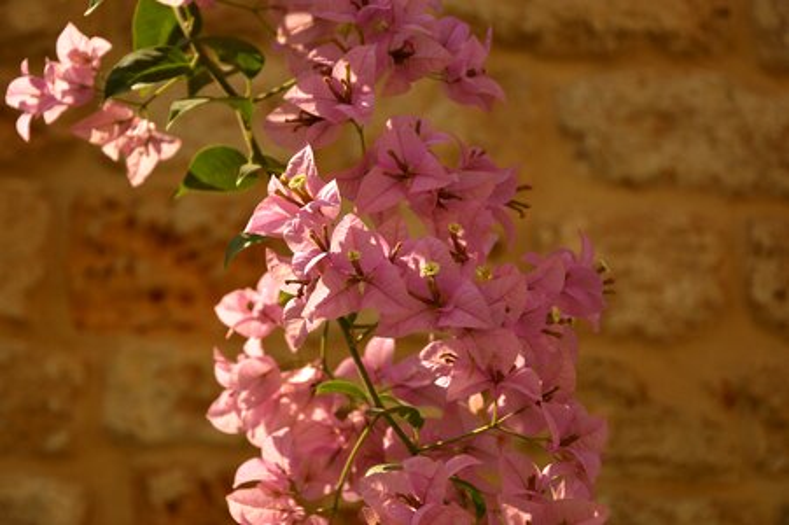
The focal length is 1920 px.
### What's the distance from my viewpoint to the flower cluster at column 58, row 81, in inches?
33.7

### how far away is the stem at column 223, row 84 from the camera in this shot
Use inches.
32.7

